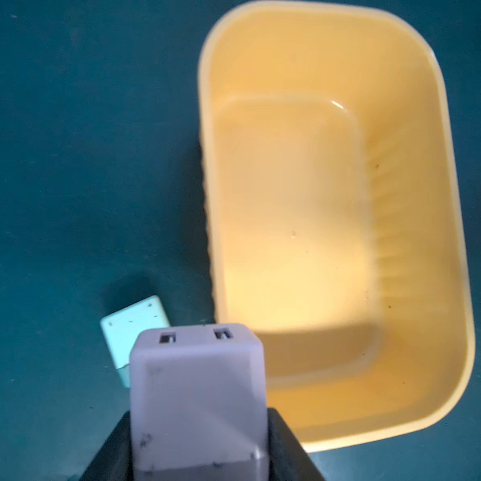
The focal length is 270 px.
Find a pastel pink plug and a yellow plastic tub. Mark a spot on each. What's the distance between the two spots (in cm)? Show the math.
Pastel pink plug: at (196, 395), depth ~ 7.3 cm
Yellow plastic tub: at (414, 249), depth ~ 19.0 cm
Gap in the image plane ~ 15.7 cm
Depth gap = 19.0 - 7.3 = 11.7 cm
Distance = sqrt(gap in the image plane**2 + depth gap**2) = sqrt(15.7**2 + 11.7**2) = 19.6 cm
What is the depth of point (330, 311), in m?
0.219
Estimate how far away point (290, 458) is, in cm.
6.8
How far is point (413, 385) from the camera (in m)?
0.183
